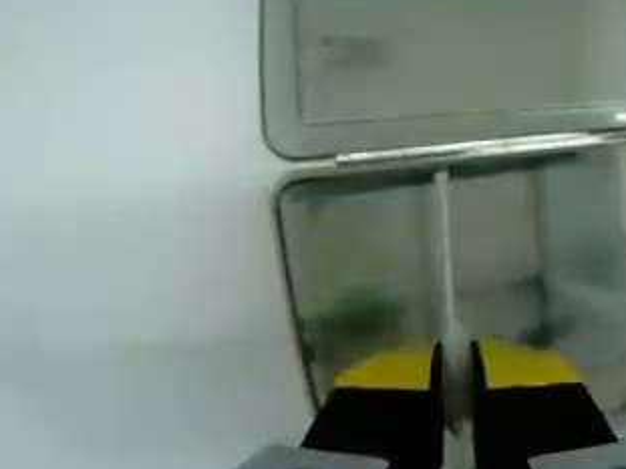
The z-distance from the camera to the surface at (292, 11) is fourteen centimetres.
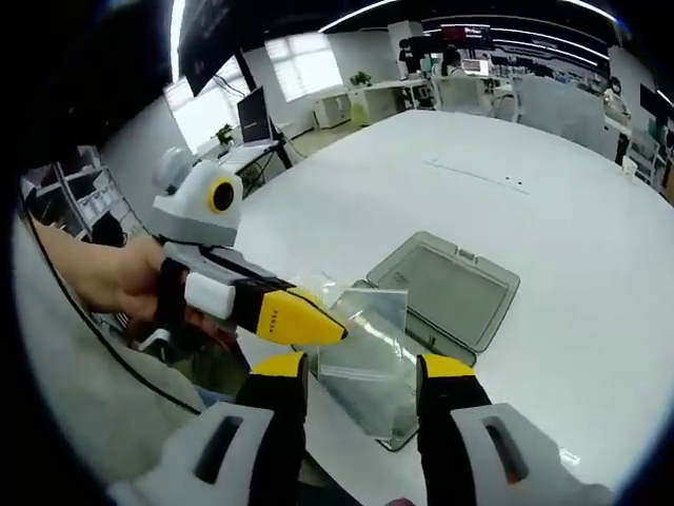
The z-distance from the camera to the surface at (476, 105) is one hundred fifty-four centimetres.
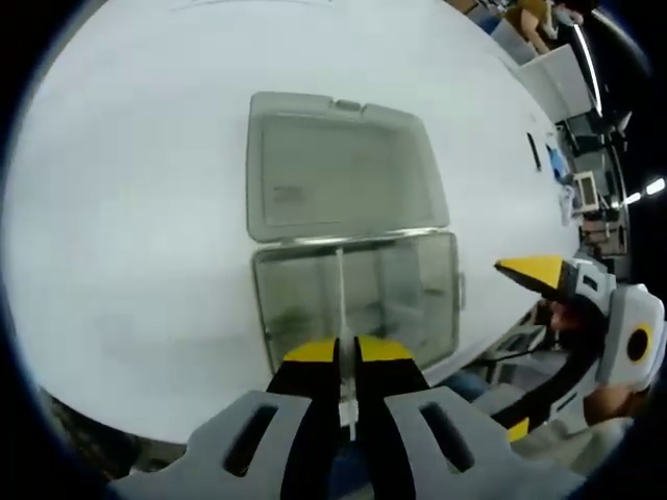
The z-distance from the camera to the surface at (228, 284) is fifteen centimetres.
